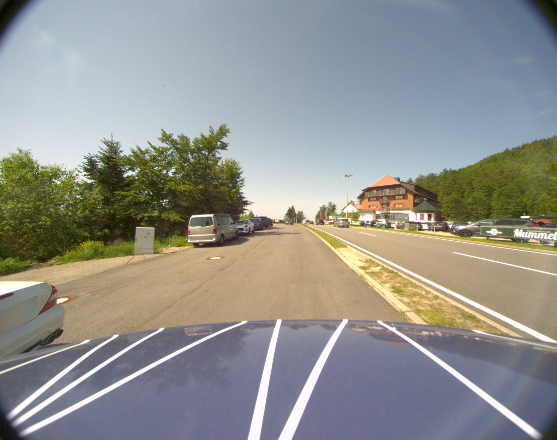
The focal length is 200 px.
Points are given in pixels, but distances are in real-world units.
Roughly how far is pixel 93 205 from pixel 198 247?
5637mm

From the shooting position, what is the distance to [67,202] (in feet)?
33.4

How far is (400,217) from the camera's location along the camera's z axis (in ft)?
228

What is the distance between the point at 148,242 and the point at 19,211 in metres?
5.43

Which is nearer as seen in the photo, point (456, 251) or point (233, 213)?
point (456, 251)

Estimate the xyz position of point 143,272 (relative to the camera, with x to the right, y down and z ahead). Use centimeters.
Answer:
(-482, 176, 692)

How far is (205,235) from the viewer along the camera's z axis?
37.2 ft

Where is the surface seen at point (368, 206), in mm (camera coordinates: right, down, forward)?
(35556, -6214, 78150)

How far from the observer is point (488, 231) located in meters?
11.6

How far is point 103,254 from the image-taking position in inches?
357

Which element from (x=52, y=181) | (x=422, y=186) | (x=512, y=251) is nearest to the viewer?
(x=512, y=251)

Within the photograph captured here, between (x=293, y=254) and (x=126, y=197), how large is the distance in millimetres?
11984

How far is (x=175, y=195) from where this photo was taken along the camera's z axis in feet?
54.8

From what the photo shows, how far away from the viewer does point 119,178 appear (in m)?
14.4

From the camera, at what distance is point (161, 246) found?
40.3 ft

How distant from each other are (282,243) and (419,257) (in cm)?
730

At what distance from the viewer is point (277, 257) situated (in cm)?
857

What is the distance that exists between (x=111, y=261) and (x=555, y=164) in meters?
83.4

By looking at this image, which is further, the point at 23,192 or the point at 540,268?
the point at 23,192

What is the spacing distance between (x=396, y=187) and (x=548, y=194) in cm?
3338

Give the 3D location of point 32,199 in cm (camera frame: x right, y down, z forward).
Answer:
(-1279, -120, 1011)

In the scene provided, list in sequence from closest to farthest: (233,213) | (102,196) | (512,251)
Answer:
(512,251) < (102,196) < (233,213)

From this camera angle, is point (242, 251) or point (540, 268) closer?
point (540, 268)
